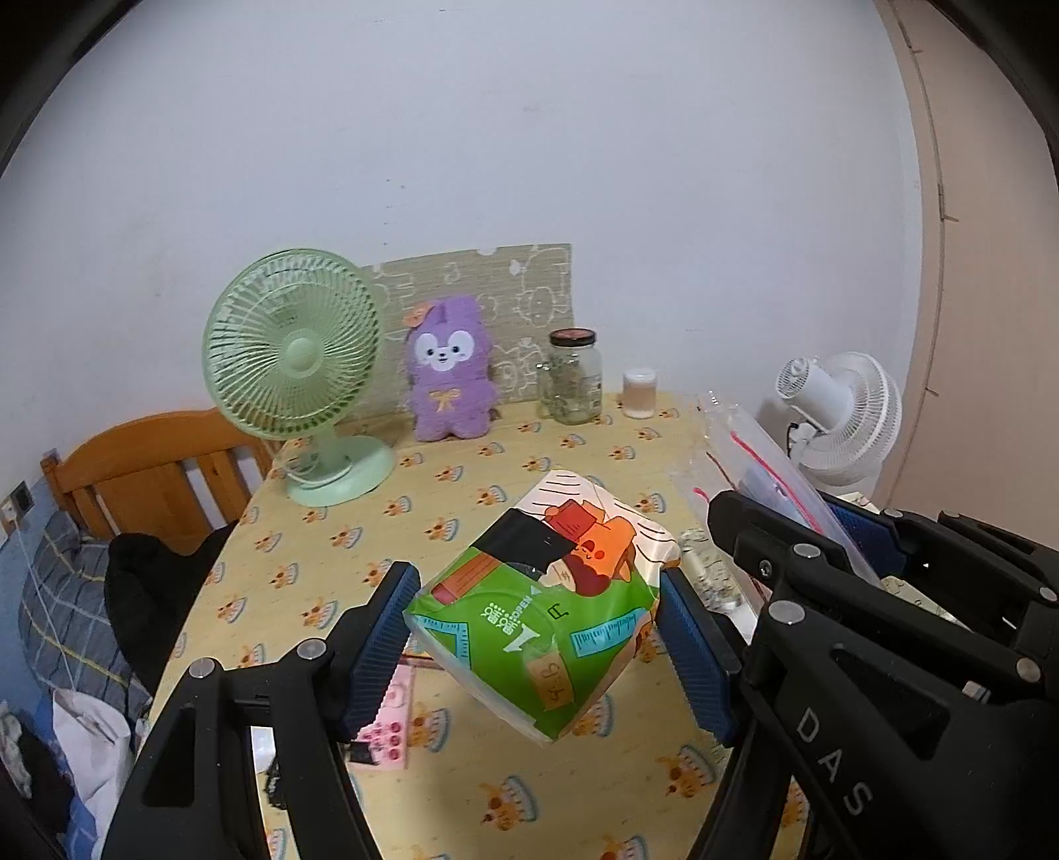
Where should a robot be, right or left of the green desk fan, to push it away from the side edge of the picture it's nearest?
Left.
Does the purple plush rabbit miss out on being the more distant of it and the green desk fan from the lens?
No.
